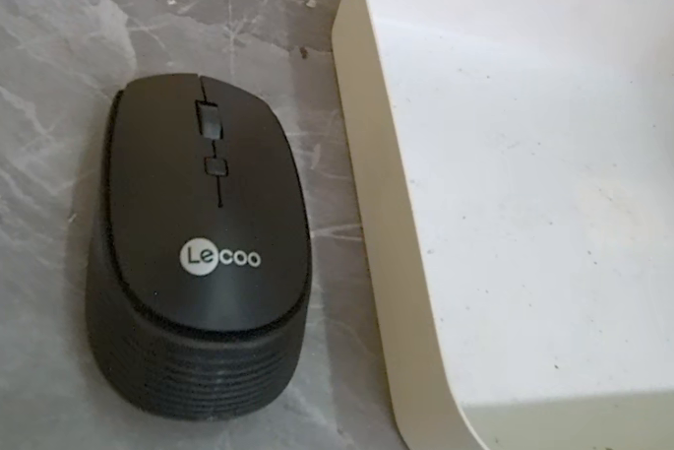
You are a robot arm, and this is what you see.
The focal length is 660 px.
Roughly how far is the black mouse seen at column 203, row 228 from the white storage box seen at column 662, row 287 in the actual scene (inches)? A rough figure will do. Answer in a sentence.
The real-world distance between the black mouse seen at column 203, row 228 and the white storage box seen at column 662, row 287 is approximately 8 in.

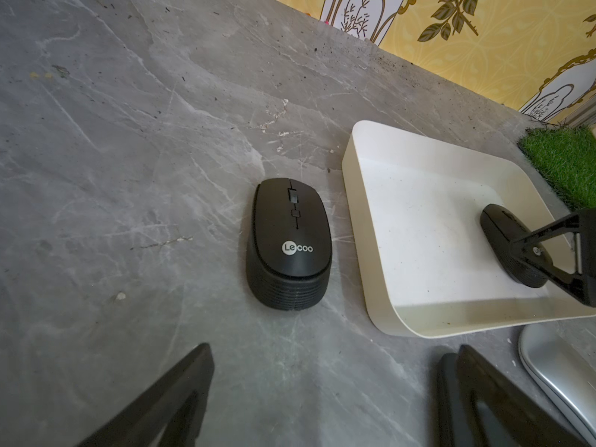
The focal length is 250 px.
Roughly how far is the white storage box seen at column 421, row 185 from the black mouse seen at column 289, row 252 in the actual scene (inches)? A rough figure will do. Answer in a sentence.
The real-world distance between the white storage box seen at column 421, row 185 and the black mouse seen at column 289, row 252 is approximately 8 in.

